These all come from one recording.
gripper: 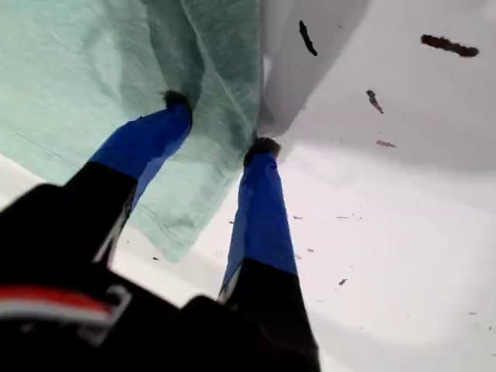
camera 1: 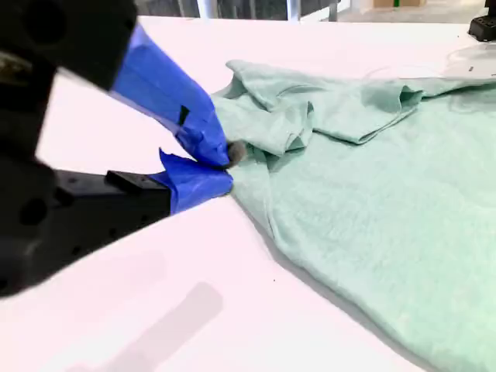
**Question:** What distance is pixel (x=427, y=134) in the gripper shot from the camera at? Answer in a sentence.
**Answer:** The z-distance from the camera to pixel (x=427, y=134) in the gripper shot is 0.137m.

